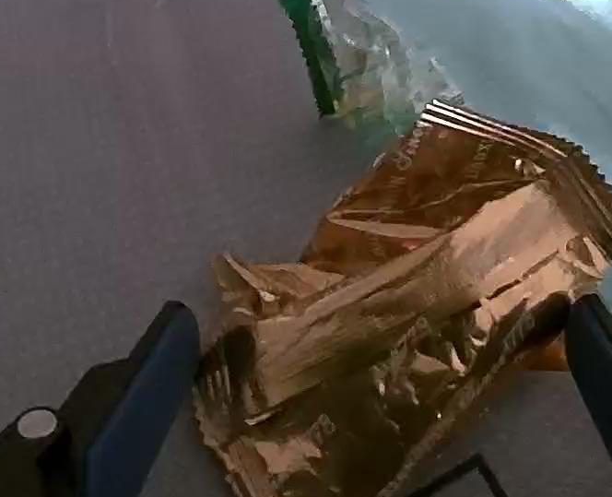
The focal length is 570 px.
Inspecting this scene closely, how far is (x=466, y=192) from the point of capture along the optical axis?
11.6 cm

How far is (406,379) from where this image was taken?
10.6cm

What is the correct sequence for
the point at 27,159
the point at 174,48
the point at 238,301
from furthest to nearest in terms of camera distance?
the point at 174,48 → the point at 27,159 → the point at 238,301

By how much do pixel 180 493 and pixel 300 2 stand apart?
0.124 m

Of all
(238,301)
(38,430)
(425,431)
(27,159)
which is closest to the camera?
(38,430)

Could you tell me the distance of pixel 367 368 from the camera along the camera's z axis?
0.107 meters

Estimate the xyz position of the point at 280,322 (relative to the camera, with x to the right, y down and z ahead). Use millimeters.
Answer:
(-5, 15, 111)

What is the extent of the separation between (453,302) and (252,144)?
90 millimetres

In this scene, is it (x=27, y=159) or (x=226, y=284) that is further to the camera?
(x=27, y=159)

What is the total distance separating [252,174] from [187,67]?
52 millimetres

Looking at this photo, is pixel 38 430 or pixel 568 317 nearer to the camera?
pixel 38 430

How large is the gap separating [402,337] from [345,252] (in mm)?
25

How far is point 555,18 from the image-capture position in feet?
0.780

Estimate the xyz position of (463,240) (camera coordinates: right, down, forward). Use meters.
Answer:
(0.031, -0.001, 0.110)

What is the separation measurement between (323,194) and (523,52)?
122mm

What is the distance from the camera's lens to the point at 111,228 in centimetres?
15.0

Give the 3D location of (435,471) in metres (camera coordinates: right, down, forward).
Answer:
(0.028, 0.052, 0.122)

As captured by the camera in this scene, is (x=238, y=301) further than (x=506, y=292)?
Yes

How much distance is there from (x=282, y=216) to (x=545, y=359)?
8.0cm

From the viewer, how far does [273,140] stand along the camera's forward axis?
0.571 ft

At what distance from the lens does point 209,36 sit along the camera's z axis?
198 millimetres

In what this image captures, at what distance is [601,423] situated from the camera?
88mm

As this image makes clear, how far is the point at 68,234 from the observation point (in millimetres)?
147
